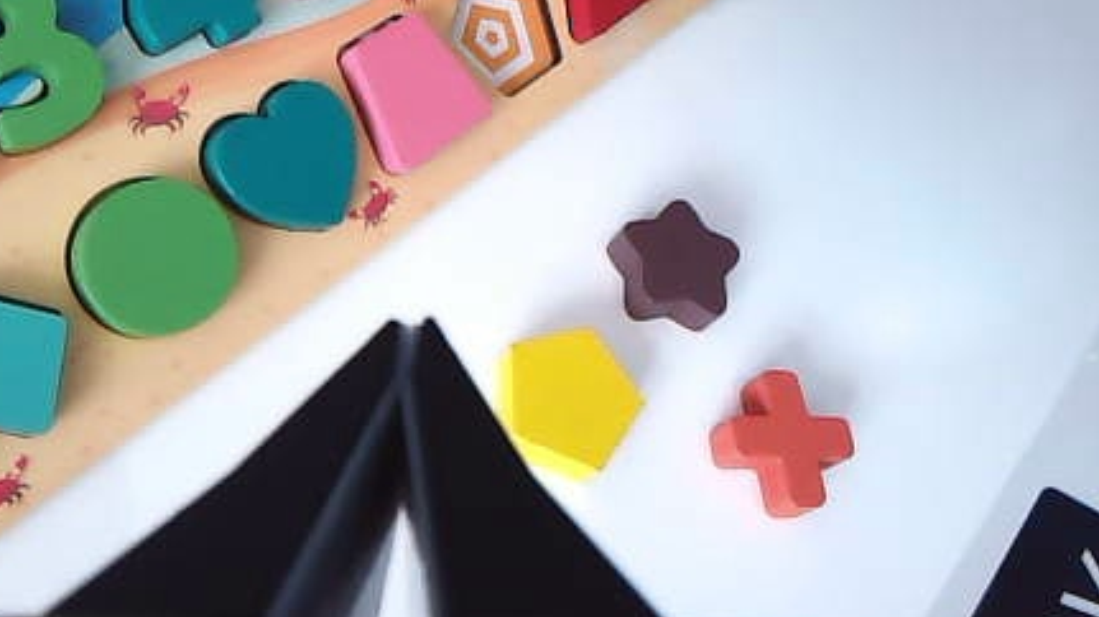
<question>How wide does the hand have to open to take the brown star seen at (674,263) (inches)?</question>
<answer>1.4</answer>
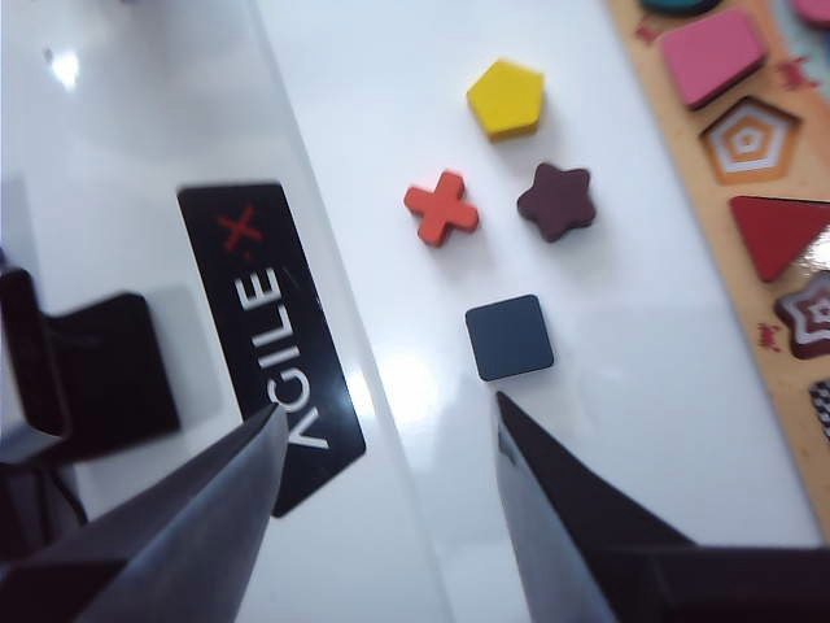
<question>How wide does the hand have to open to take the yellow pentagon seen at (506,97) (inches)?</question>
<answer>1.1</answer>
